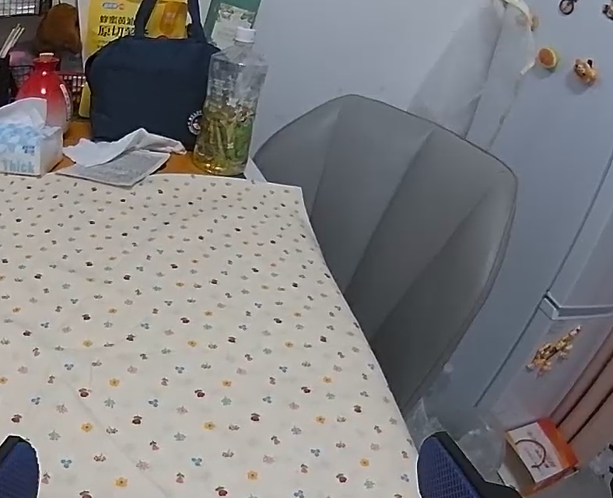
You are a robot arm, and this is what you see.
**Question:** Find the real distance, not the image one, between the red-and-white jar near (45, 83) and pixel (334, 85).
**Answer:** The distance separating the red-and-white jar near (45, 83) and pixel (334, 85) is roughly 73.0 cm.

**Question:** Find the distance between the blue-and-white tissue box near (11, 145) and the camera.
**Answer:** The blue-and-white tissue box near (11, 145) is at a depth of 54.3 cm.

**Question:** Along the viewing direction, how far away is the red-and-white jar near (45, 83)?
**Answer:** In this image, the depth of the red-and-white jar near (45, 83) is roughly 64.7 cm.

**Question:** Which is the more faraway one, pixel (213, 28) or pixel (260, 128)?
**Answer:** Measured from the camera, the farther of pixel (213, 28) and pixel (260, 128) is pixel (260, 128).

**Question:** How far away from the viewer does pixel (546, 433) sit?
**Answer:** From where the picture was taken, pixel (546, 433) is about 137.5 cm away.

